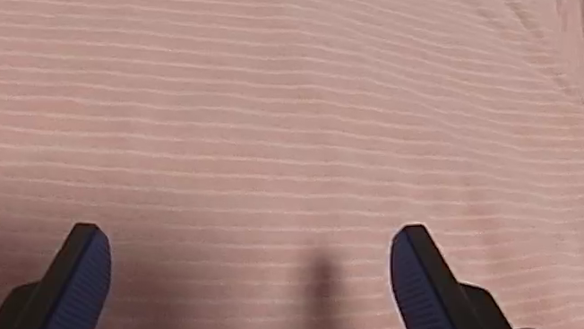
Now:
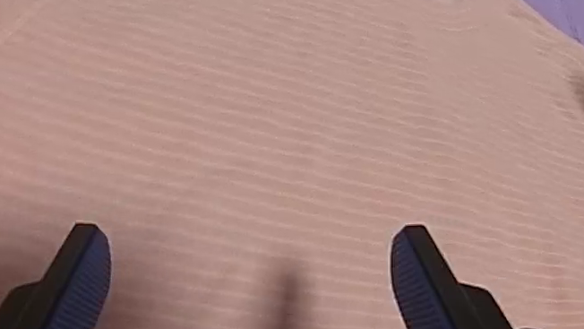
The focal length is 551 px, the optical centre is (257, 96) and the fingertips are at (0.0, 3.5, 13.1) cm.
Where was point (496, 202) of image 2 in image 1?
[395, 149]
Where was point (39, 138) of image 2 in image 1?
out of view
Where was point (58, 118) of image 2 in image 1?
out of view
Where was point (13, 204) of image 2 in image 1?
out of view
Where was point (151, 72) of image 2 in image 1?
out of view
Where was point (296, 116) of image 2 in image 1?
[109, 88]
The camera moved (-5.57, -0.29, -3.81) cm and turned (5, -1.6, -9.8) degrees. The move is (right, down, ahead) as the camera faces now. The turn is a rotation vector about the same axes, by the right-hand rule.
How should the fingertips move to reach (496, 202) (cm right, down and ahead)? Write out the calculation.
Match in image 1: (395, 149)
Lens distortion: too large to triangulate
Depth by eye ≈ 22.0 cm
Right of the camera ≈ 10.4 cm
Down from the camera ≈ 4.6 cm
Offset = (right, down, depth) − fingertips = (10.4, 4.6, 22.0) − (0.0, 3.5, 13.1) = (10.4, 1.1, 8.9) cm
Would the fingertips close on that exact spot? no
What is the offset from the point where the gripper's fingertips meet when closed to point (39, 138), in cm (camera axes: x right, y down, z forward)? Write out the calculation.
Match in image 1: out of view, so can't triangulate
Depth by eye ≈ 16.4 cm
Right of the camera ≈ -6.9 cm
Down from the camera ≈ 1.3 cm
Offset = (right, down, depth) − fingertips = (-6.9, 1.3, 16.4) − (0.0, 3.5, 13.1) = (-6.9, -2.2, 3.3) cm
Would the fingertips close on that exact spot? no
